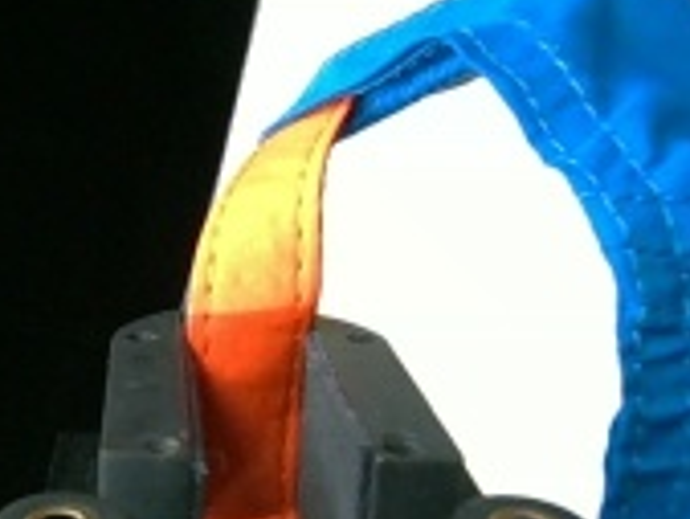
Q: what is distance of the orange strap at (251, 455) to the camera
In centimeters, please.
A: About 11.5 centimeters from the camera.
Q: what is distance of pixel (459, 104) to the camera
In centimeters, please.
A: About 50.9 centimeters from the camera.
Q: what is distance of pixel (491, 435) to the camera
In centimeters, please.
A: About 45.4 centimeters from the camera.
Q: what is distance of pixel (140, 194) to the camera
In centimeters, please.
A: About 132.2 centimeters from the camera.
Q: what is distance of pixel (263, 218) to the camera
In centimeters, please.
A: About 11.5 centimeters from the camera.
